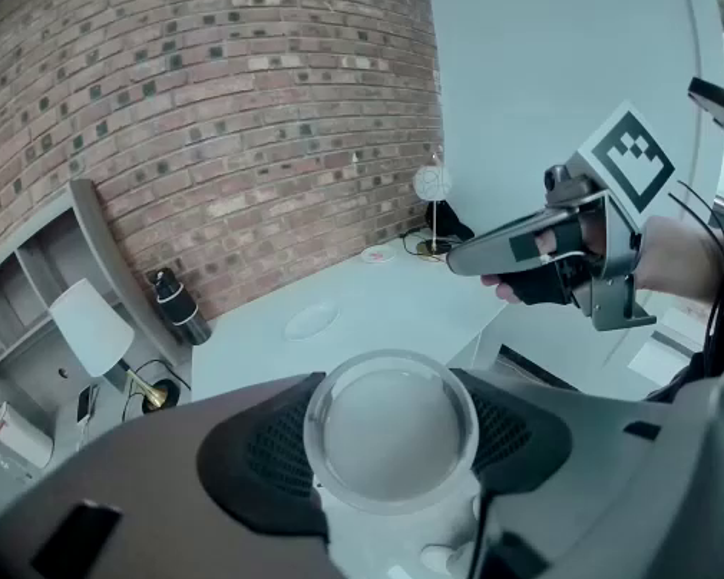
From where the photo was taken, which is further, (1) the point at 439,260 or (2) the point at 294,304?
(1) the point at 439,260

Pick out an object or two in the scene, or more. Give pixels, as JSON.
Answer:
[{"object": "cup", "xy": [389, 430]}]

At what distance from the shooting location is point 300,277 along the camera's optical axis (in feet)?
2.784

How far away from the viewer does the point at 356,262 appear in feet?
2.922

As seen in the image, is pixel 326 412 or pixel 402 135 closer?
pixel 326 412

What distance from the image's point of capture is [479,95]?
24.86 inches

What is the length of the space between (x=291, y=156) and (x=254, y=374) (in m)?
0.660

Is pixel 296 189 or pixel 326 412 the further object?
pixel 296 189

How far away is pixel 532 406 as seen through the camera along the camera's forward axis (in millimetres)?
51

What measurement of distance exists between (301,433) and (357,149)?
0.872m

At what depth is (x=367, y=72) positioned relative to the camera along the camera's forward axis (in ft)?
1.906

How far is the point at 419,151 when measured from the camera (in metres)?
0.862

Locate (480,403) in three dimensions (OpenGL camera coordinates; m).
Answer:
(0.046, -0.047, -0.074)

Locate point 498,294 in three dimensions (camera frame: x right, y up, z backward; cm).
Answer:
(13.4, -0.7, -18.9)

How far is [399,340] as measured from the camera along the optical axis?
538 mm

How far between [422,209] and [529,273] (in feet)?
3.176

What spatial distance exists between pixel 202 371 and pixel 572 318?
55.08 inches

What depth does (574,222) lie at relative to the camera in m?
0.103
